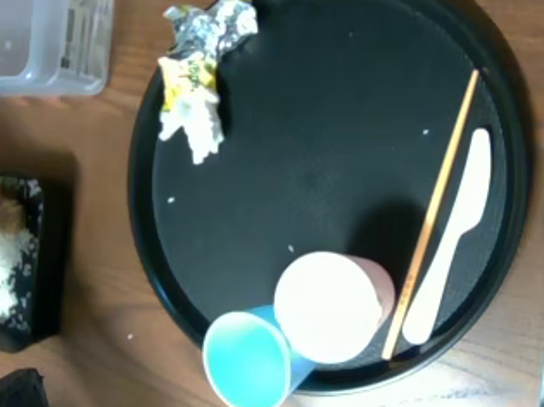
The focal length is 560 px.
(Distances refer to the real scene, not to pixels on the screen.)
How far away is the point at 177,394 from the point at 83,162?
255 mm

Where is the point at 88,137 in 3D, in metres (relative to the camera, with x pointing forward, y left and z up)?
(0.605, 0.187, 0.069)

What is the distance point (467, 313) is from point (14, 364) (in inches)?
19.67

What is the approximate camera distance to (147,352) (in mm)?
566

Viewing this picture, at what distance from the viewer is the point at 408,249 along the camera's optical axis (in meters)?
0.444

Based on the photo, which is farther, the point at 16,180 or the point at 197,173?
the point at 16,180

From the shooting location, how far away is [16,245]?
2.111ft

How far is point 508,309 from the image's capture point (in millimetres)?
413

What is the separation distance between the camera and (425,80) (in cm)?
44.1

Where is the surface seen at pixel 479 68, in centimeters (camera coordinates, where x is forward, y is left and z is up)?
(41.6, -15.9, 10.4)

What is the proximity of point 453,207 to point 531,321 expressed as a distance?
0.104m

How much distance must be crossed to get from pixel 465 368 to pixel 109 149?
15.82 inches

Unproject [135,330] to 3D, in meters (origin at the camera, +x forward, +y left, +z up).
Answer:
(0.573, 0.134, -0.127)

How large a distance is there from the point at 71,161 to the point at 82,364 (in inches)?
8.41

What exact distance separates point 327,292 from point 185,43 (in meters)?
0.271

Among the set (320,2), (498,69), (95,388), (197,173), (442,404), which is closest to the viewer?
(498,69)

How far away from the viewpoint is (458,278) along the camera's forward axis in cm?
42.4

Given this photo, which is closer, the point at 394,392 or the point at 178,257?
the point at 394,392

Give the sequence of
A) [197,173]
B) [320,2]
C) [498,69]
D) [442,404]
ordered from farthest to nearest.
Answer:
[197,173] → [320,2] → [442,404] → [498,69]

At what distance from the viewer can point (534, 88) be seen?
1.334 ft

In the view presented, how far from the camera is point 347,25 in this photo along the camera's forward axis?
47.3cm

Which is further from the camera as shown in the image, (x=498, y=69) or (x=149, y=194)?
(x=149, y=194)

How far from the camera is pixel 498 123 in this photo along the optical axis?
40.8 centimetres
